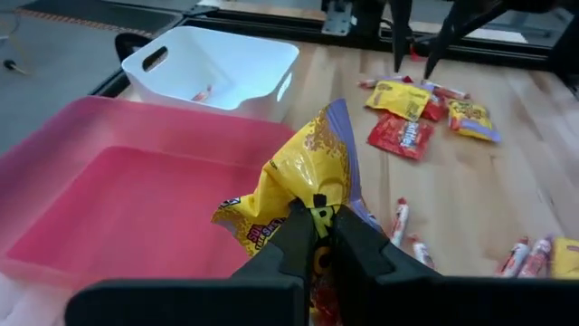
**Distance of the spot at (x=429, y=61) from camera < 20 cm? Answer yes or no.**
No

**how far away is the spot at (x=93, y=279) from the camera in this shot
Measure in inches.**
10.0

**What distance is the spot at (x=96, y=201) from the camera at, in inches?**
12.2

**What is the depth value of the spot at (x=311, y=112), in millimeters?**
433

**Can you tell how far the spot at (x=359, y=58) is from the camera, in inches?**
21.8

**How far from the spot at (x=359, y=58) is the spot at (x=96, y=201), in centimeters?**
48.2

